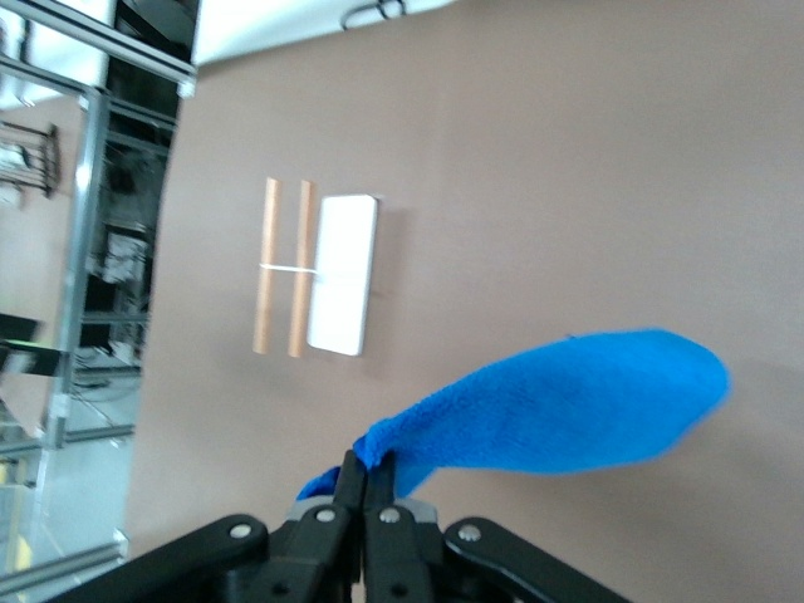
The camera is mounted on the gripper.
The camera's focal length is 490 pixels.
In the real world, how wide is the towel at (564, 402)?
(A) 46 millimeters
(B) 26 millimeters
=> (A)
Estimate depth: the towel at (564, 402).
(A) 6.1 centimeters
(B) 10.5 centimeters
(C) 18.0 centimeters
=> (C)
